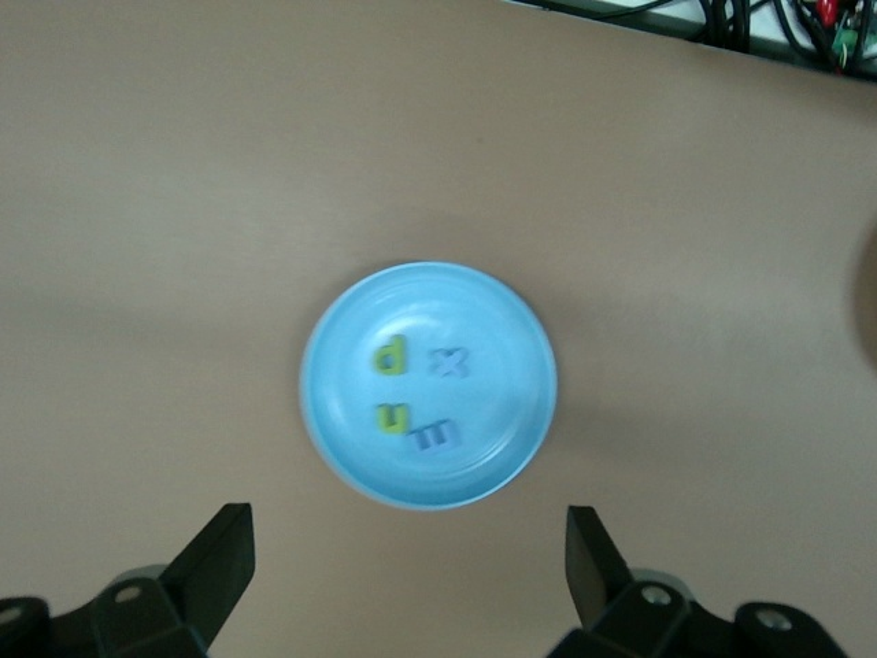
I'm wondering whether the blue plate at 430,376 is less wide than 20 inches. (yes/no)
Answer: Yes.
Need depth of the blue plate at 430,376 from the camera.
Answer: 17.4 inches.
